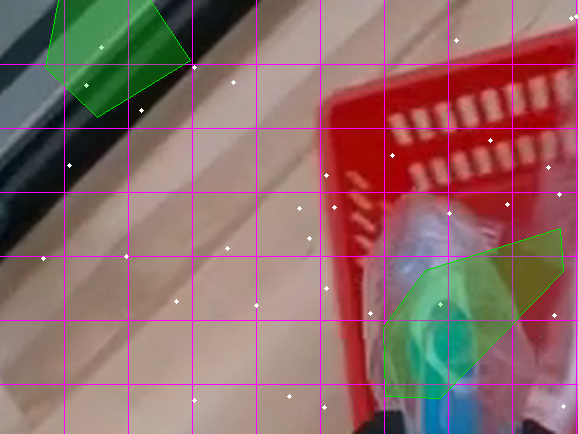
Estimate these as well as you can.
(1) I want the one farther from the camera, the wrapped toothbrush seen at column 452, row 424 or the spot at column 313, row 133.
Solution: the spot at column 313, row 133
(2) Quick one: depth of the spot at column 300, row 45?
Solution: 0.330 m
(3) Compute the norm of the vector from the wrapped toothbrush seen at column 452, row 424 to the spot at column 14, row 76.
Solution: 1.624 m
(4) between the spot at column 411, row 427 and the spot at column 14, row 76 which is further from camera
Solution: the spot at column 14, row 76
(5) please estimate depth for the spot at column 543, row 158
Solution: 0.258 m
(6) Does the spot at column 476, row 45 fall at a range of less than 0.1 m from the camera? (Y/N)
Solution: N
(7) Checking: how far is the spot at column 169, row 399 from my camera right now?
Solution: 0.294 m
